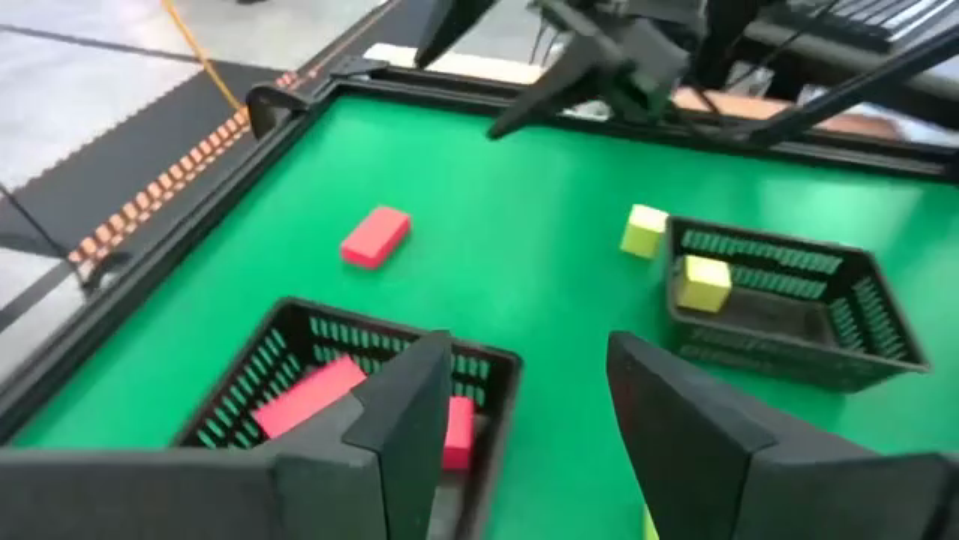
Which direction, right or left from the camera's perspective, does the pale yellow block at (648, 218) travel if someone pushes it directly away from the pink-red bar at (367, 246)? Right
From the camera's view, which side of the gripper, right or left, is opposite the side the pink-red bar is on? Right
Hit the pale yellow block at (648, 218) from its right side, as seen in the image: would it move toward the picture's middle? Yes
